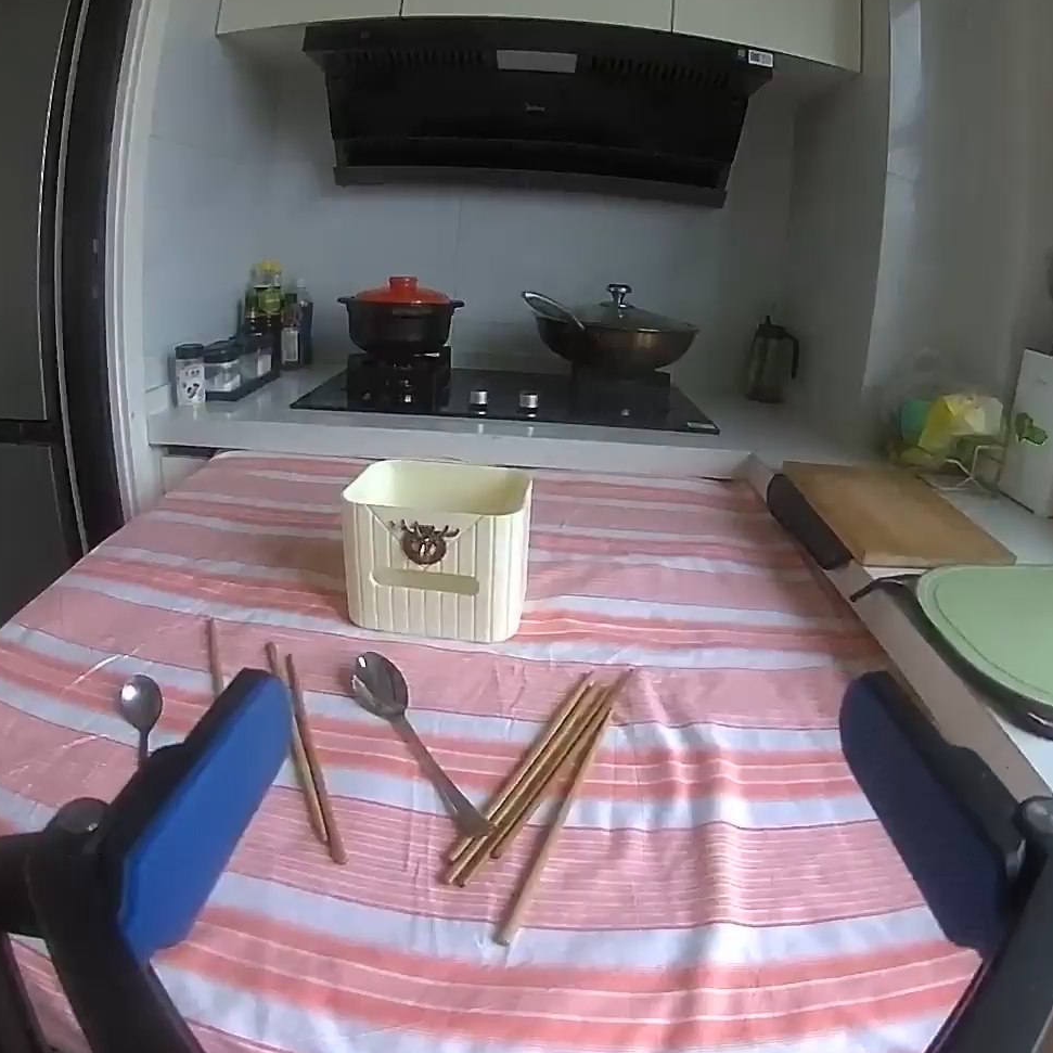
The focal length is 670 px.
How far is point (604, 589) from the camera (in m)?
0.685
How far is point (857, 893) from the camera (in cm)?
32.2
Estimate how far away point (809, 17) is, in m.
0.986
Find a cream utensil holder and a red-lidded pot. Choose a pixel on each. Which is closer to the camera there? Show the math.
Cream utensil holder: at (433, 536), depth ≈ 54.7 cm
Red-lidded pot: at (397, 320), depth ≈ 119.5 cm
Depths: 54.7 < 119.5
Closer to the camera: cream utensil holder
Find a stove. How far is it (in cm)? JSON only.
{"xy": [426, 384], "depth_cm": 123.1}
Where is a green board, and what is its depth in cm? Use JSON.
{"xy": [1048, 638], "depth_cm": 48.1}
